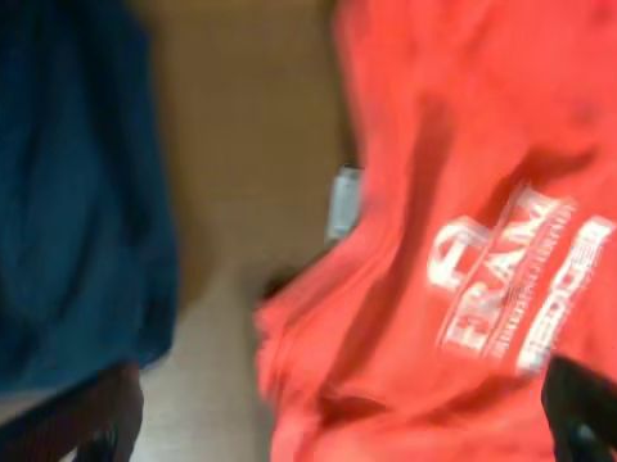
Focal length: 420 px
Operator: Someone sharing the camera's viewpoint is told to glance toward the navy garment at pixel (57, 190). With 12 o'clock straight ahead, should they glance nearer 3 o'clock or 9 o'clock?
Robot: 9 o'clock
Operator: Which vertical rule-of-thirds line is the navy garment at pixel (57, 190) farther from: right or left?
Robot: right
